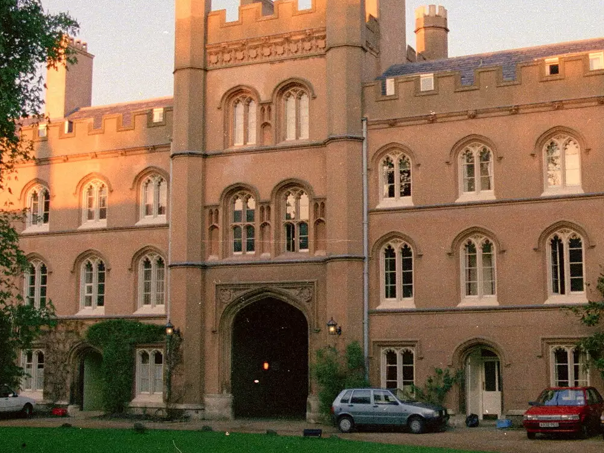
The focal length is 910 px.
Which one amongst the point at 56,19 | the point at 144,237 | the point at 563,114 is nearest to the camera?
the point at 56,19

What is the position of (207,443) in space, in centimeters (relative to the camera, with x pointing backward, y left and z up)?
(-2126, 219, -504)

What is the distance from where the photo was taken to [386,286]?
95.8ft

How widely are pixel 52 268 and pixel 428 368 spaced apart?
50.7 ft

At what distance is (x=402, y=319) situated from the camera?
28.5m

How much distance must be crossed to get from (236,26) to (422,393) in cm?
1452

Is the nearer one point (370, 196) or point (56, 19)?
point (56, 19)

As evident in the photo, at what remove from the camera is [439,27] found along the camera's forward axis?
40.6m

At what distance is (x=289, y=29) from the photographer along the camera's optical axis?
3162cm

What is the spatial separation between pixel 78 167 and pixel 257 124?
806 centimetres

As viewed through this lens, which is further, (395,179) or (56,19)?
(395,179)

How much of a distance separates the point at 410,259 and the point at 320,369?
14.9 ft

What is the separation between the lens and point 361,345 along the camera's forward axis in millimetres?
28608

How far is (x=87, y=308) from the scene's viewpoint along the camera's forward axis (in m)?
34.3

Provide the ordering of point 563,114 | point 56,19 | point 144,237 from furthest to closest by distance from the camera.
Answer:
point 144,237
point 563,114
point 56,19

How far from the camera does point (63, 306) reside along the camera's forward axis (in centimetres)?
3477

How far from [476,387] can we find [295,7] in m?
14.3

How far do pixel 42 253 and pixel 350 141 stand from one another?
13536 millimetres

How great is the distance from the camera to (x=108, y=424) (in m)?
29.2

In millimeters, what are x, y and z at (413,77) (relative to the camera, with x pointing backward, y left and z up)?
(-29666, -3659, 4892)

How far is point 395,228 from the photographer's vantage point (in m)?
29.0

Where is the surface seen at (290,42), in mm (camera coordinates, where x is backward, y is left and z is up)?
(-31531, 387, 6385)

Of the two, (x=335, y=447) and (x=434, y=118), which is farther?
(x=434, y=118)
